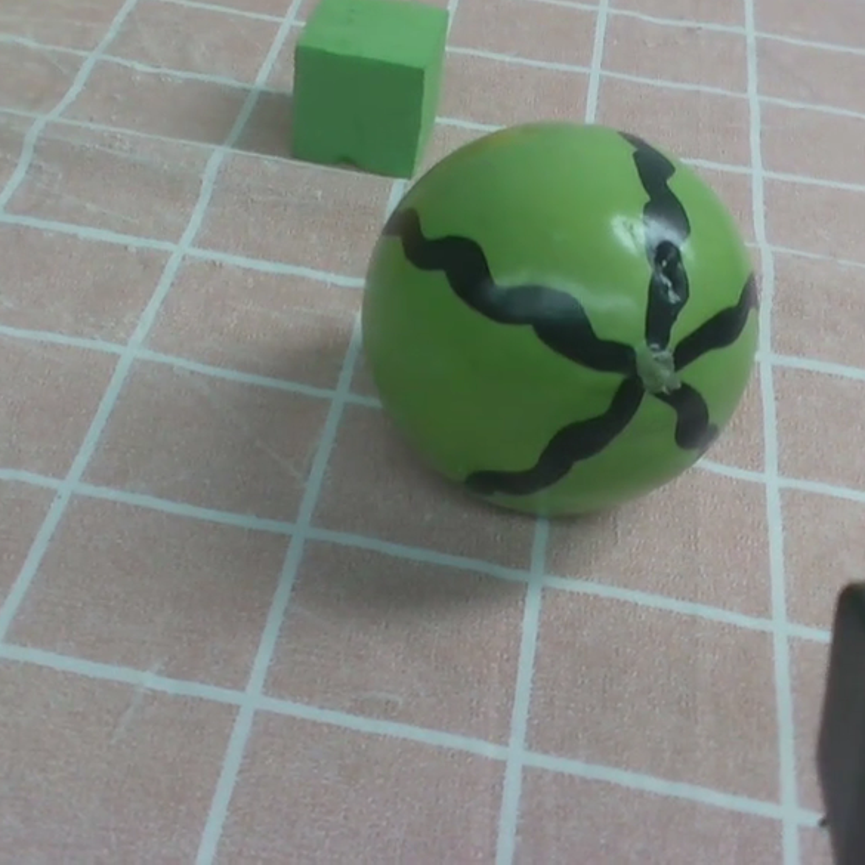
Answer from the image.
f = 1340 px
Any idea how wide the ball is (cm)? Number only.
7.3
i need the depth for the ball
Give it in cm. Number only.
22.8
